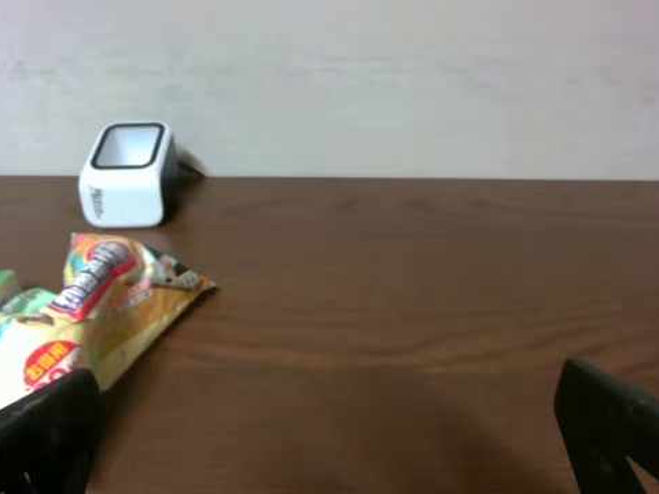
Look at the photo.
the spot at (x=240, y=467) camera distance: 25 centimeters
the spot at (x=106, y=140) camera distance: 51 centimeters
the spot at (x=570, y=272) camera distance: 42 centimeters
the spot at (x=33, y=347) camera distance: 23 centimeters
the spot at (x=471, y=96) camera distance: 56 centimeters
the spot at (x=418, y=310) camera distance: 37 centimeters
